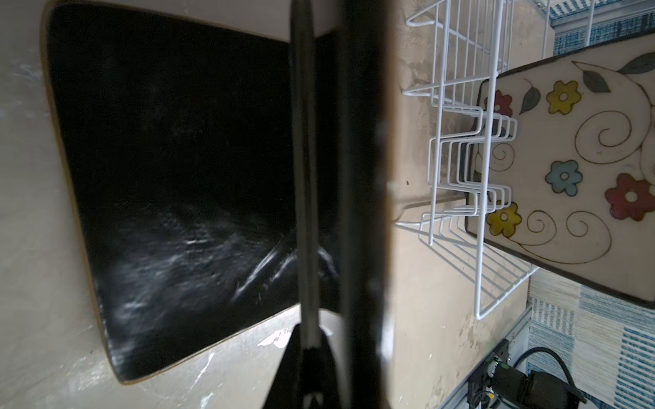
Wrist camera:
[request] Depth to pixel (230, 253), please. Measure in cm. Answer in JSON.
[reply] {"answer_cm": 20.1}
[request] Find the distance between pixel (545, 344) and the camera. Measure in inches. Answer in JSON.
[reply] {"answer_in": 32.0}
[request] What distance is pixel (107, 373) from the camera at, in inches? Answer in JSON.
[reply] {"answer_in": 7.1}
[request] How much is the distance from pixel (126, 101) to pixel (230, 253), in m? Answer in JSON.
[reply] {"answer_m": 0.111}
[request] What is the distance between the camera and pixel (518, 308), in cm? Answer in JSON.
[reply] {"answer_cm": 74.1}
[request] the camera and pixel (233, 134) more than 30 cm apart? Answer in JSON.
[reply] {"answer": false}
